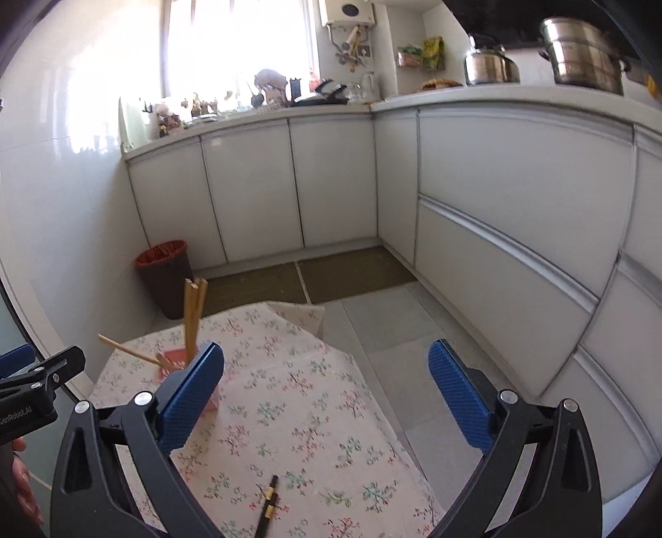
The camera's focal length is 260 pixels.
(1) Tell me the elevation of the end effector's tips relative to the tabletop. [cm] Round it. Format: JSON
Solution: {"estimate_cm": 28}
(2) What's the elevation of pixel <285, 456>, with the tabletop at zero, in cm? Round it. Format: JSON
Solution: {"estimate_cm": 0}
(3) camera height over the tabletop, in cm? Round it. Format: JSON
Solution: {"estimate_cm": 38}
